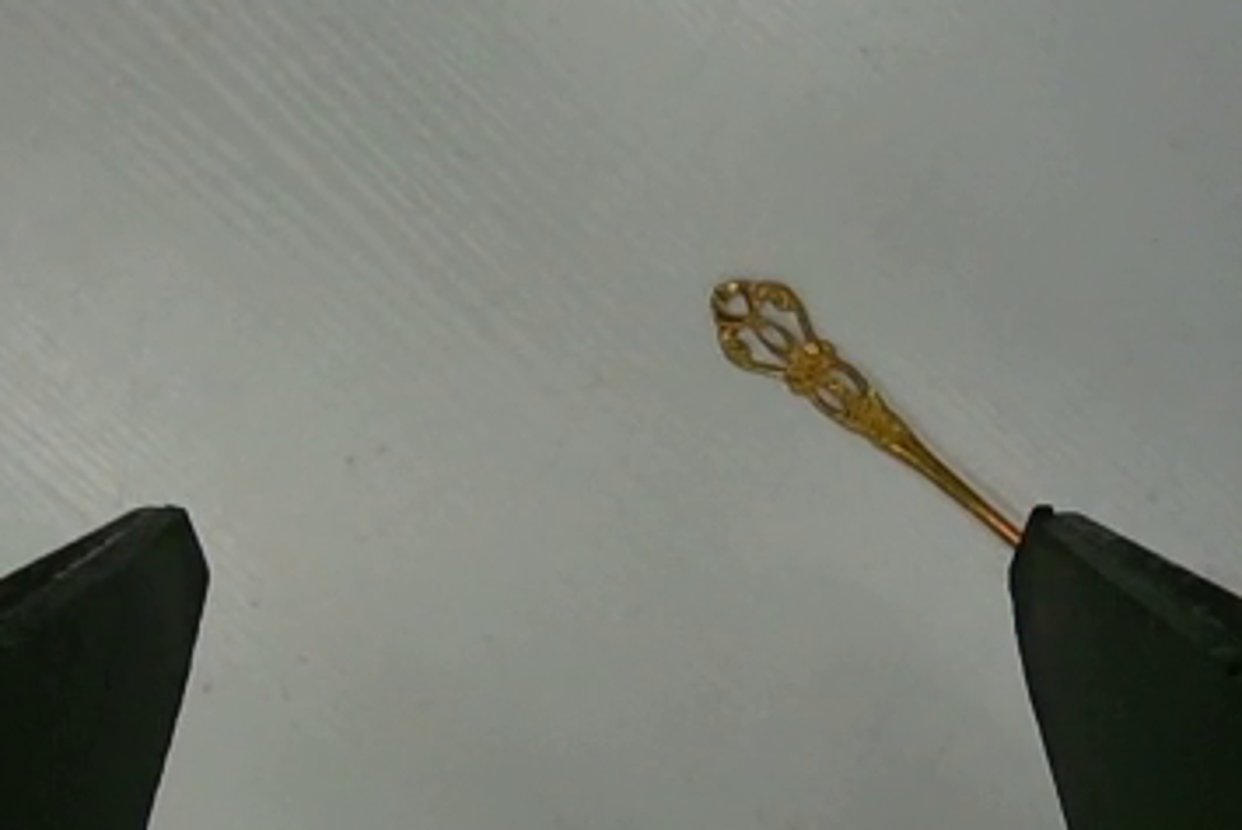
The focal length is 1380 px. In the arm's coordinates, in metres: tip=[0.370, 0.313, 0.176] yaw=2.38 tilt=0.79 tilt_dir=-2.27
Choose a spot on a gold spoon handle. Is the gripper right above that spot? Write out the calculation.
Gold spoon handle: pixel (760, 316)
Going straight down, the gripper lands at: (659, 385)
Error right in the image ≈ 0.023 m
Error up in the image ≈ 0.016 m
Image right, in the arm's axes = (cos(yaw), sin(yaw)) = (cos(2.38), sin(2.38)) = (-0.724, 0.690)
Image up, in the arm's axes = (-sin(yaw), cos(yaw)) = (-0.690, -0.724)
Move = error right · image right + error up · image up = 0.023 · (-0.724, 0.690) + 0.016 · (-0.690, -0.724) = (-0.028, 0.004) m
New position = tip + move = (0.370, 0.313) + (-0.028, 0.004) = (0.342, 0.317) m
Length of the move = √((-0.028)² + 0.004²) = 0.028 m
Lined up (within 0.02 m)? 0.028 ≥ 0.02, so no
